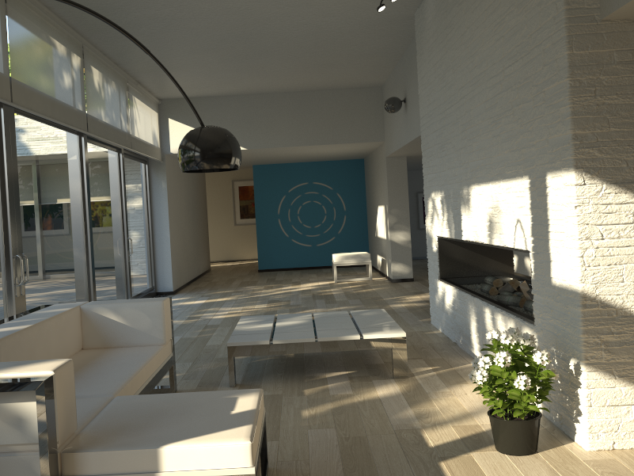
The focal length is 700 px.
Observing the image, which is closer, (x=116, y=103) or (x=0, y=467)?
(x=0, y=467)

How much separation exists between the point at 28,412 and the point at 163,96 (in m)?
8.64

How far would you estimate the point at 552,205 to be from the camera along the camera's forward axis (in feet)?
11.5

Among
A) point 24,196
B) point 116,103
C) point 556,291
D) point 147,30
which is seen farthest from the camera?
point 116,103

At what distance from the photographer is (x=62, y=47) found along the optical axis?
632 centimetres

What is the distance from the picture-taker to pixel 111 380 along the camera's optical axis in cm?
351

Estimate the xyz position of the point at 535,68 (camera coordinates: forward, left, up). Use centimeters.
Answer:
(362, -112, 87)

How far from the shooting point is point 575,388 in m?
3.37

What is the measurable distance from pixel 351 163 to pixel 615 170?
11184 millimetres

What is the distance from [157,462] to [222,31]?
5.44 m

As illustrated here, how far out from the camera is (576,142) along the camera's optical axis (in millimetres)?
3232

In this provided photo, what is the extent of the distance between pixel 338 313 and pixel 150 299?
1.88 m

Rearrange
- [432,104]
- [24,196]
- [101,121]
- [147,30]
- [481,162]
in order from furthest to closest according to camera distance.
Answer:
[101,121] → [147,30] → [432,104] → [24,196] → [481,162]

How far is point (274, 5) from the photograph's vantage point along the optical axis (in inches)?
248

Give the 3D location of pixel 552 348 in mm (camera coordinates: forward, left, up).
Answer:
(3661, -1205, -562)

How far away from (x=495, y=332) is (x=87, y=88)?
5.24m

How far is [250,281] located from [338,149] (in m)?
2.81

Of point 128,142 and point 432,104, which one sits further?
point 128,142

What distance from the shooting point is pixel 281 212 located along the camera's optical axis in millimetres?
14339

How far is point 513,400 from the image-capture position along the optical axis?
10.9 ft

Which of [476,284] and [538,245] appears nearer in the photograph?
[538,245]

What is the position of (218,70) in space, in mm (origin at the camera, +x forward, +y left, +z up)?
(8906, 1269, 2151)

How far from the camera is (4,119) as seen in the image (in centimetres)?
500
